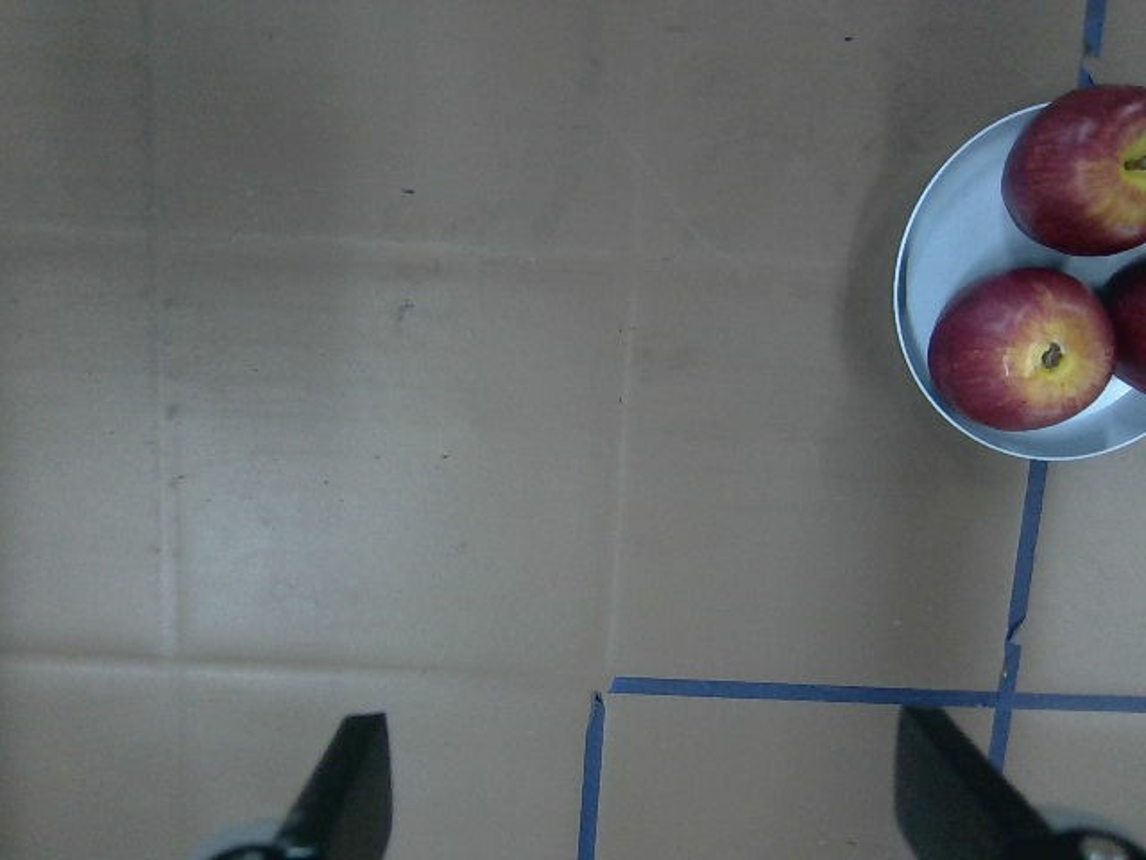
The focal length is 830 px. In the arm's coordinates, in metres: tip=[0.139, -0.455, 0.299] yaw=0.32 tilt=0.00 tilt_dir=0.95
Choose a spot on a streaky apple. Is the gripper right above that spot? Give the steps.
Streaky apple: pixel (1021, 350)
Spot straight below the gripper: (599, 485)
Offset right in the image ≈ 0.195 m
Offset up in the image ≈ 0.071 m
Image right, in the arm's axes = (cos(yaw), sin(yaw)) = (cos(0.32), sin(0.32)) = (0.949, 0.315)
Image up, in the arm's axes = (-sin(yaw), cos(yaw)) = (-0.315, 0.949)
Move = offset right × image right + offset up × image up = 0.195 × (0.949, 0.315) + 0.071 × (-0.315, 0.949) = (0.163, 0.129) m
Goal = tip + move = (0.139, -0.455) + (0.163, 0.129) = (0.302, -0.326) m
Length of the move = √(0.163² + 0.129²) = 0.208 m
Lined up (within 0.02 m)? 0.208 ≥ 0.02, so no
